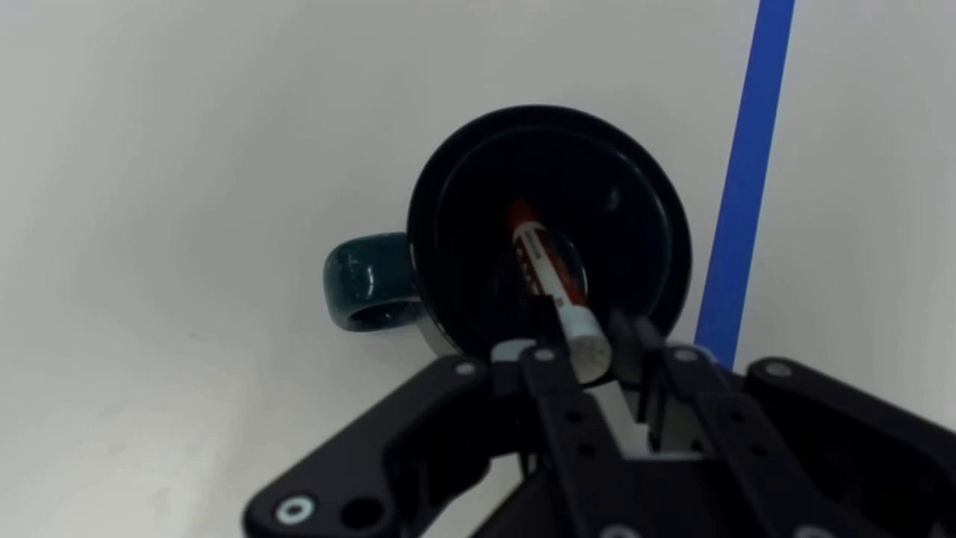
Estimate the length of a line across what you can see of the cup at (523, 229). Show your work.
True size ≈ 13.0 cm
Edge pixels: (329, 255), (682, 208)
Size in the image = √((682 - 329)² + (255 - 208)²) = 356 px
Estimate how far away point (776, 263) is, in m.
0.31
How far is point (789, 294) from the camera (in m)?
0.30
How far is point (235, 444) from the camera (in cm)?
24.2
